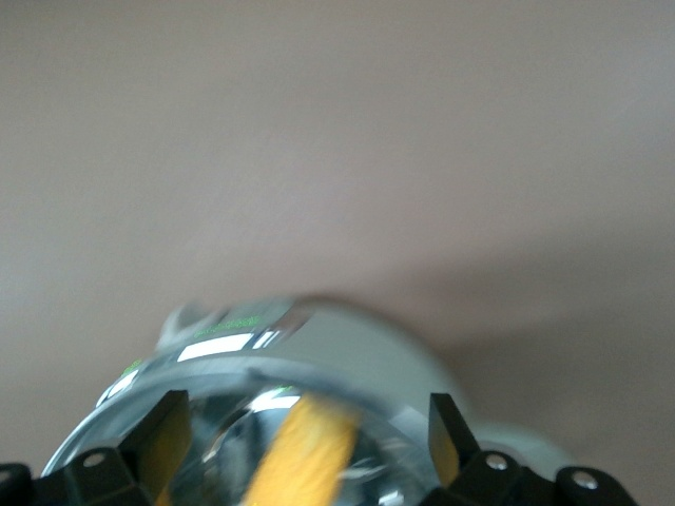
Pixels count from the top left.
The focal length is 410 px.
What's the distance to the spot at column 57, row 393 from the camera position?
Roughly 33.7 centimeters
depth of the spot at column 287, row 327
Roughly 24.3 centimeters
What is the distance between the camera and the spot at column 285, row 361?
Roughly 20.8 centimeters
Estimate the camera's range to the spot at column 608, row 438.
Roughly 29.2 centimeters
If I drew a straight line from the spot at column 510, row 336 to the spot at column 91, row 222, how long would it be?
Roughly 33.6 centimeters
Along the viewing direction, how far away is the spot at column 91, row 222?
Roughly 32.5 centimeters
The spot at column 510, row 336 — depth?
Roughly 29.5 centimeters
